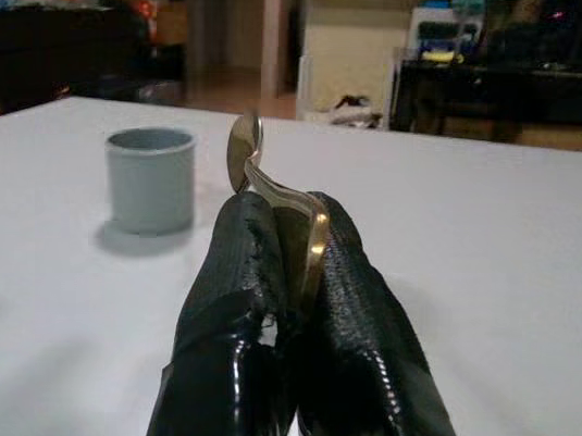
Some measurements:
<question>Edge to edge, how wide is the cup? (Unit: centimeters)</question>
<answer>Around 7 cm, I'd say.</answer>
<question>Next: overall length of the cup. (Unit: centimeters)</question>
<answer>It comes to about 10 cm.</answer>
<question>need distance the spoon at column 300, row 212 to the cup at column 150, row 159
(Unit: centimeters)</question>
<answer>29 cm</answer>
